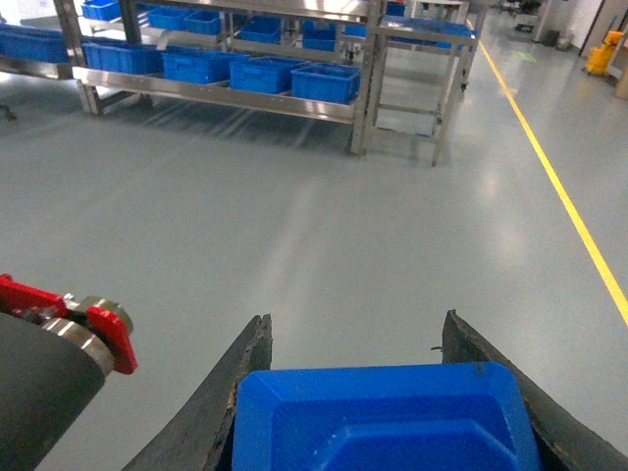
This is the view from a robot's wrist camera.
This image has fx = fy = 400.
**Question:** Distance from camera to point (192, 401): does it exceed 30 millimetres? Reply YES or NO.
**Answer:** YES

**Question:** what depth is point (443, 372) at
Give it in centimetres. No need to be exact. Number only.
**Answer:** 7

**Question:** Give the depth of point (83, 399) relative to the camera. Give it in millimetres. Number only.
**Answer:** 377

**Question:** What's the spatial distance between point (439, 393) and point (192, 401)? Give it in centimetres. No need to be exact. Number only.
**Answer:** 4

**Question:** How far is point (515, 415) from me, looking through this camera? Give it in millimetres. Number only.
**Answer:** 62

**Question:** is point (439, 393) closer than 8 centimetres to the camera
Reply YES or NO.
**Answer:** YES

